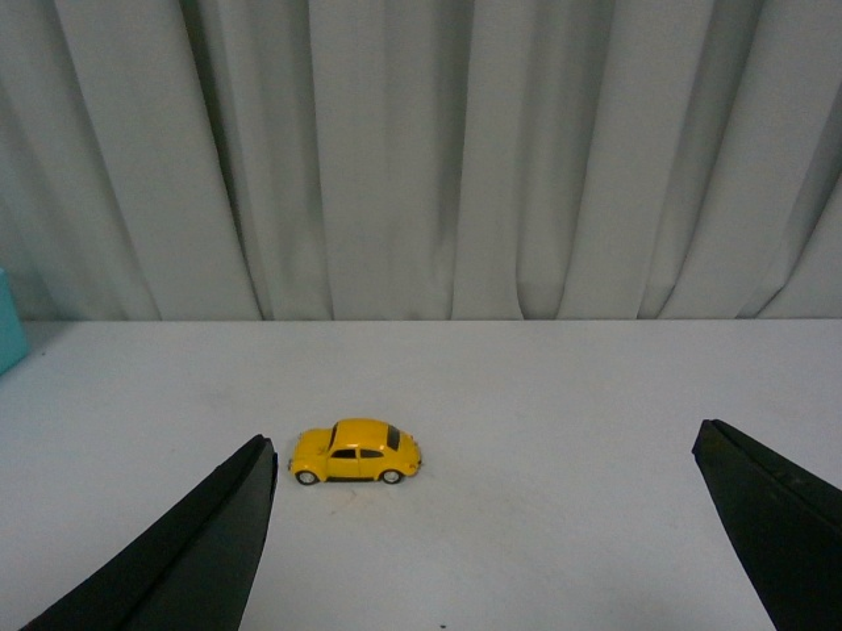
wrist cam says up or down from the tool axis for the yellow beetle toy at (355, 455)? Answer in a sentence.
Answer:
Move the hand down.
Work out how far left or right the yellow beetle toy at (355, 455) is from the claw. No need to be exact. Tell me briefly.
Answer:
6 cm left, more or less.
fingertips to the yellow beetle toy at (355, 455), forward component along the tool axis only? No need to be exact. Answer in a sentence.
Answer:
It's 21 cm.
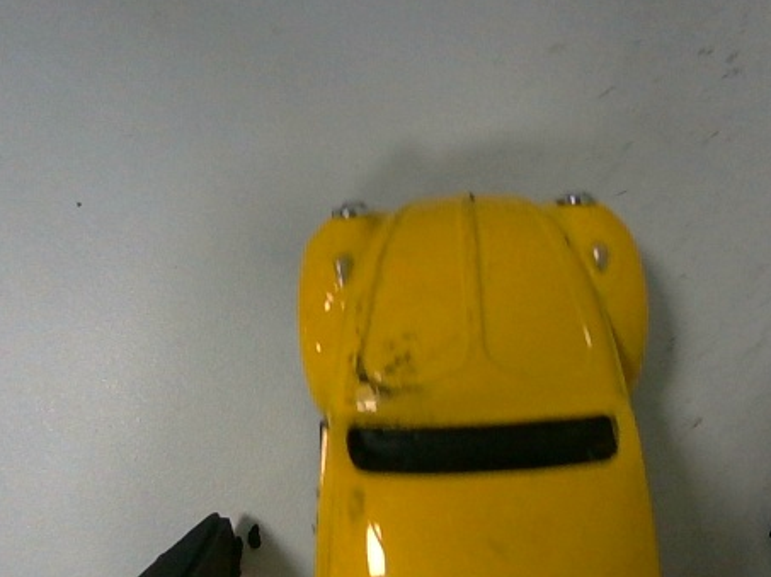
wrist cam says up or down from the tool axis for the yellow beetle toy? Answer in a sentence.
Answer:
Move the hand up.
